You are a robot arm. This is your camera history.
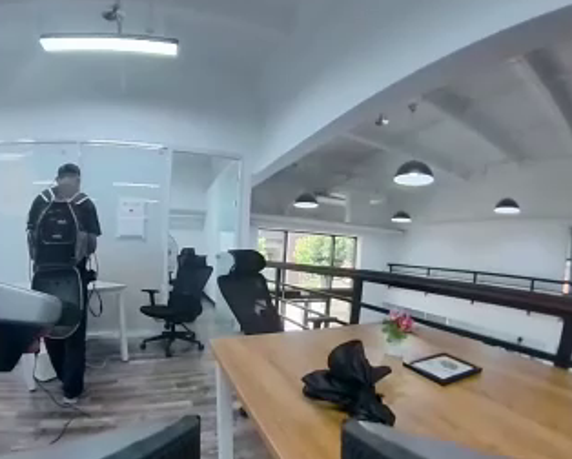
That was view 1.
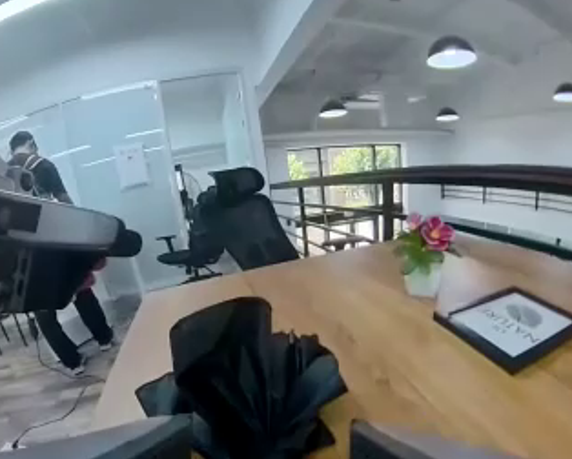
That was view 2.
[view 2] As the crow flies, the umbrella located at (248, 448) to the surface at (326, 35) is 5.03m.
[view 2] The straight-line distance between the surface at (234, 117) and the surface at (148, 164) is 1.14m.
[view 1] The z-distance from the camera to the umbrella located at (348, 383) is 0.48m.
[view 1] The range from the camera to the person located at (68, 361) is 1.40m.
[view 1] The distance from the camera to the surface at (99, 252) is 2.84m.
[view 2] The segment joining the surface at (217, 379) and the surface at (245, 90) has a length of 3.42m.
